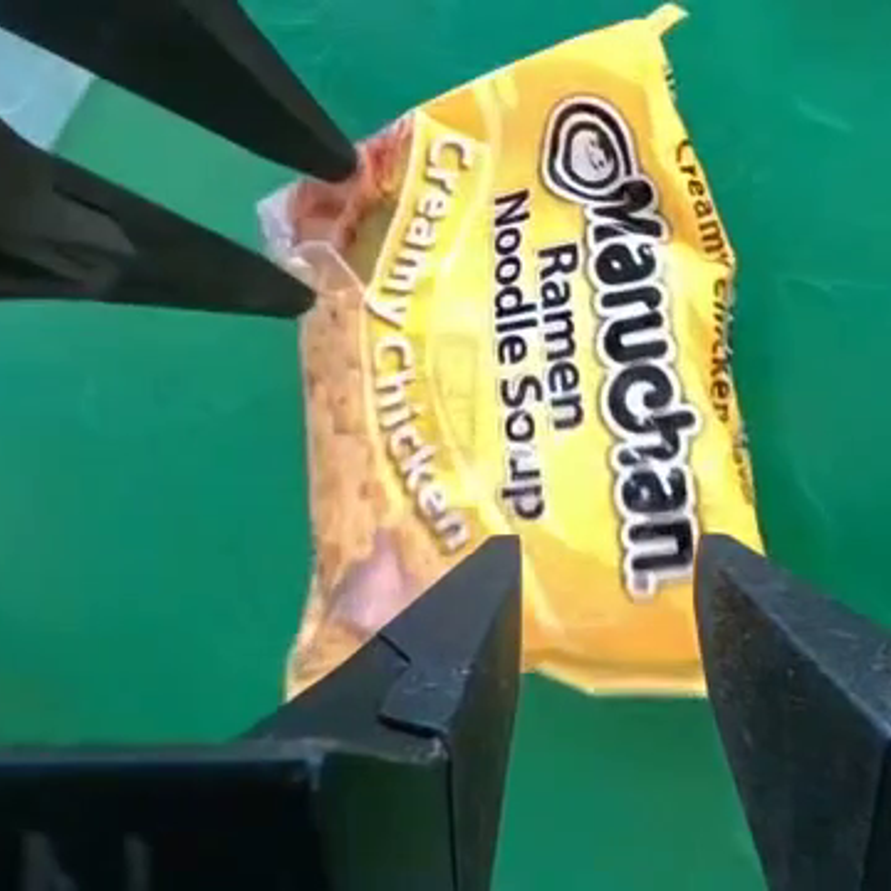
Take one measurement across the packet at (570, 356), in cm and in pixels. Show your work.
Physical size ≈ 9.1 cm
Edges: (302, 372), (729, 347)
Apparent size = √((729 − 302)² + (372 − 347)²) = 428 px
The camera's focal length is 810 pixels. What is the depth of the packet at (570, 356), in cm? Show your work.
Distance from the camera = focal length × physical size / apparent size = 810 × 9.1 / 428 = 17.2 cm
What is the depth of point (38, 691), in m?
0.264
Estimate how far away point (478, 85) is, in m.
0.169
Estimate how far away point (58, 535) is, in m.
0.269
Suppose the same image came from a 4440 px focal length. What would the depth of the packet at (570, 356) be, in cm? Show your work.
Distance from the camera = focal length × physical size / apparent size = 4440 × 9.1 / 428 = 94.4 cm
